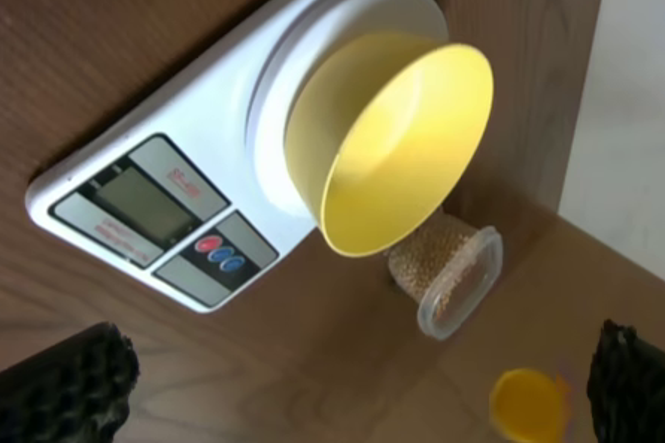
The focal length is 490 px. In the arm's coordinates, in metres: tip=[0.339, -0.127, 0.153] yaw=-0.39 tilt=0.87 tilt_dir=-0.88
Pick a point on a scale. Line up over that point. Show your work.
Scale: pixel (172, 199)
Spot straight below the gripper: (36, 42)
Error right in the image ≈ 0.016 m
Error up in the image ≈ -0.082 m
Image right, in the arm's axes = (cos(yaw), sin(yaw)) = (cos(-0.39), sin(-0.39)) = (0.925, -0.380)
Image up, in the arm's axes = (-sin(yaw), cos(yaw)) = (0.380, 0.925)
Move = error right × image right + error up × image up = 0.016 × (0.925, -0.380) + (-0.082) × (0.380, 0.925) = (-0.016, -0.082) m
New position = tip + move = (0.339, -0.127) + (-0.016, -0.082) = (0.323, -0.209) m
Distance to move = √((-0.016)² + (-0.082)²) = 0.084 m
Already lined up (within 0.02 m)? 0.084 ≥ 0.02, so no
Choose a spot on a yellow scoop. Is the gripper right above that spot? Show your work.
Yellow scoop: pixel (419, 118)
Spot straight below the gripper: (36, 42)
Error right in the image ≈ 0.150 m
Error up in the image ≈ -0.086 m
Image right, in the arm's axes = (cos(yaw), sin(yaw)) = (cos(-0.39), sin(-0.39)) = (0.925, -0.380)
Image up, in the arm's axes = (-sin(yaw), cos(yaw)) = (0.380, 0.925)
Move = error right × image right + error up × image up = 0.150 × (0.925, -0.380) + (-0.086) × (0.380, 0.925) = (0.106, -0.137) m
New position = tip + move = (0.339, -0.127) + (0.106, -0.137) = (0.445, -0.264) m
Distance to move = √(0.106² + (-0.137)²) = 0.173 m
Lined up (within 0.02 m)? 0.173 ≥ 0.02, so no
